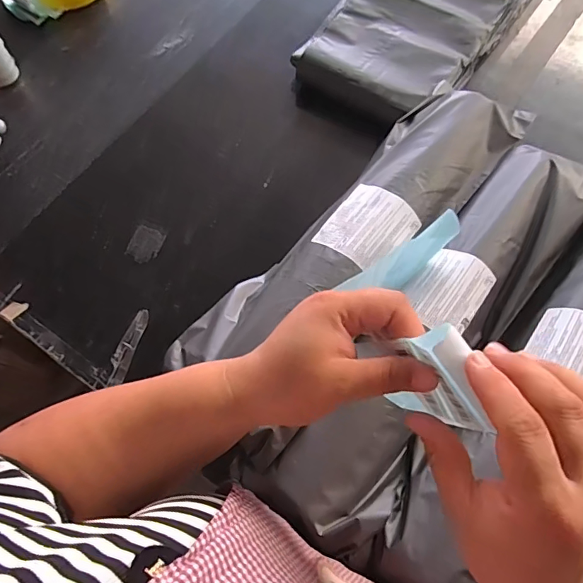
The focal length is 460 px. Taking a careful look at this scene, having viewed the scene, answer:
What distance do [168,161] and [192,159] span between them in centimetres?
3.3

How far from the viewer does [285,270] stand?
513mm

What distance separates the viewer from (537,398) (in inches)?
8.92

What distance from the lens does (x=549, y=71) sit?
741mm

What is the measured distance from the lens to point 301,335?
0.897 feet

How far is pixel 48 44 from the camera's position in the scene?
789mm

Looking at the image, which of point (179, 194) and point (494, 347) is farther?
point (179, 194)

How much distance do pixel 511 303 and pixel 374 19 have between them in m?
0.485

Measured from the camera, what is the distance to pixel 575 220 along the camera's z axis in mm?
532

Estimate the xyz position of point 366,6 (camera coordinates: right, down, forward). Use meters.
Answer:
(0.110, -0.425, 0.743)

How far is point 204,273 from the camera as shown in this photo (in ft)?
1.963

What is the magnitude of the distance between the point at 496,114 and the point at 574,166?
113 millimetres

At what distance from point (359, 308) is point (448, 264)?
264 millimetres

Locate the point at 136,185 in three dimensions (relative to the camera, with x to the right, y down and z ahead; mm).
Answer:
(-217, -144, 647)

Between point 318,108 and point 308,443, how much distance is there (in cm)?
51.2

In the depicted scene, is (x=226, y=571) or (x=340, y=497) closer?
(x=226, y=571)

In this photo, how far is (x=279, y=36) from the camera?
0.801 m

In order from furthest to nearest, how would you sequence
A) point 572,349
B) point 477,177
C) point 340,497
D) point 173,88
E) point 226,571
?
point 173,88
point 477,177
point 572,349
point 340,497
point 226,571

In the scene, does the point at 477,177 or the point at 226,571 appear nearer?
the point at 226,571

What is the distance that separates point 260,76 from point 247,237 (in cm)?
29.5

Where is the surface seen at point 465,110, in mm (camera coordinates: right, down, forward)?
(211, -217, 595)

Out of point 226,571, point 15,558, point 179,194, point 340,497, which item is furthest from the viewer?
point 179,194

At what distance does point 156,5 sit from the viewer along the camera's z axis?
82.2 cm
